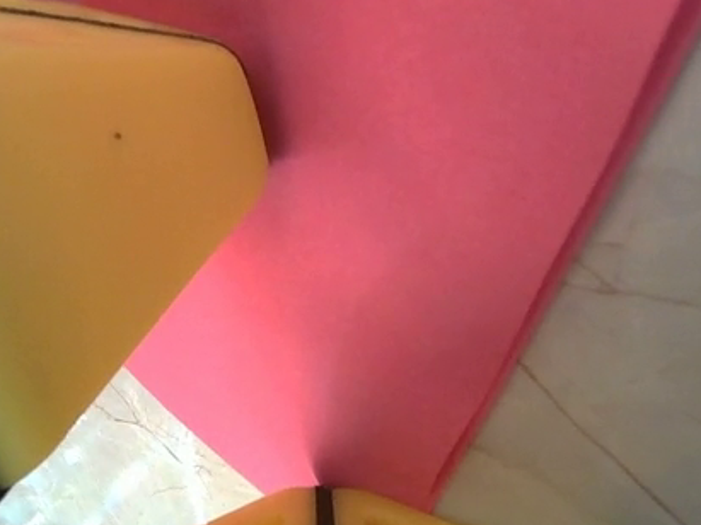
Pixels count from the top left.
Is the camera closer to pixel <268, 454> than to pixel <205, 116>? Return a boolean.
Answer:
false
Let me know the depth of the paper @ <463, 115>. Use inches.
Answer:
It's about 2.3 inches away.
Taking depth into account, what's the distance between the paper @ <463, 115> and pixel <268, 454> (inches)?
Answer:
Approximately 2.4 inches.
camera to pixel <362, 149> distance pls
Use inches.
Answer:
I'd estimate 2.6 inches.
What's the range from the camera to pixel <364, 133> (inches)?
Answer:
Somewhere near 2.5 inches.
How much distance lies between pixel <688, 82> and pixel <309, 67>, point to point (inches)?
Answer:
Somewhere around 1.3 inches.
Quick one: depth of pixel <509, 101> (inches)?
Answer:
2.1 inches from the camera.
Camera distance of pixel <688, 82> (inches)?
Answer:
Around 1.8 inches.
